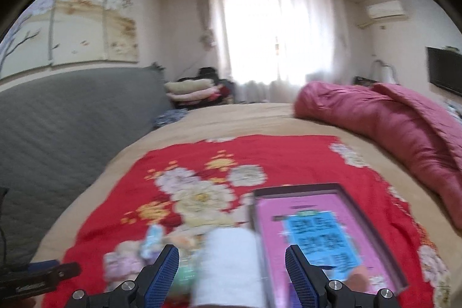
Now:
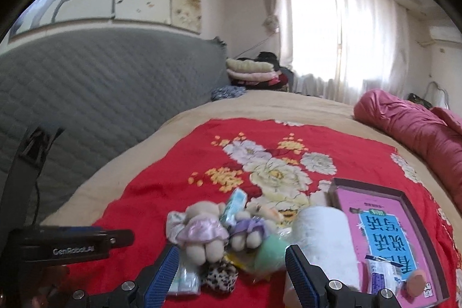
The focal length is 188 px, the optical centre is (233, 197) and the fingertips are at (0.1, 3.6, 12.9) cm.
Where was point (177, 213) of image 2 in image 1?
[111, 254]
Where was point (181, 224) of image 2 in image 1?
[114, 263]
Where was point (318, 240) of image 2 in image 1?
[211, 264]
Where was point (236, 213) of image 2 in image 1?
[151, 247]
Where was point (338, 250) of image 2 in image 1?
[231, 271]
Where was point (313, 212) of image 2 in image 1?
[211, 236]
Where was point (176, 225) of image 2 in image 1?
[110, 264]
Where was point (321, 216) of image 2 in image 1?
[218, 239]
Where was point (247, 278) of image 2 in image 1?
[168, 302]
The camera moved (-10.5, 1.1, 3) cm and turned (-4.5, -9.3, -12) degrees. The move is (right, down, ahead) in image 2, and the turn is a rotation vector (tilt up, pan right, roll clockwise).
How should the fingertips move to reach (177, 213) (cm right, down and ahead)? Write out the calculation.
In image 1: (111, 254)
Lens distortion: too large to triangulate
Depth: about 30.2 cm
Right of the camera: about -9.4 cm
Down from the camera: about 2.7 cm
From the fingertips = (right, down, depth) - fingertips = (-9.4, 2.7, 30.2) - (0.1, 3.6, 12.9) = (-9.5, -0.9, 17.3) cm
Between the fingers? no
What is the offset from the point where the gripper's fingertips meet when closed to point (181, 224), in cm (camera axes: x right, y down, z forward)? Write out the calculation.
In image 1: (114, 263)
Lens distortion: too large to triangulate
Depth: about 28.4 cm
Right of the camera: about -8.2 cm
Down from the camera: about 4.2 cm
From the fingertips = (right, down, depth) - fingertips = (-8.2, 4.2, 28.4) - (0.1, 3.6, 12.9) = (-8.3, 0.6, 15.5) cm
Between the fingers? no
